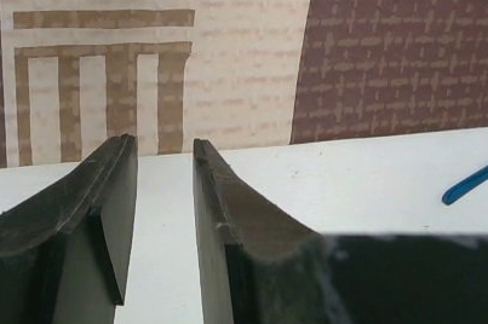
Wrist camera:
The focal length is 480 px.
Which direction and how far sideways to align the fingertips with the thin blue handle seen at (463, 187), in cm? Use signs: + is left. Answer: -19.6
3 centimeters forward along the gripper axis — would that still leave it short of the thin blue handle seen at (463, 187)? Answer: yes
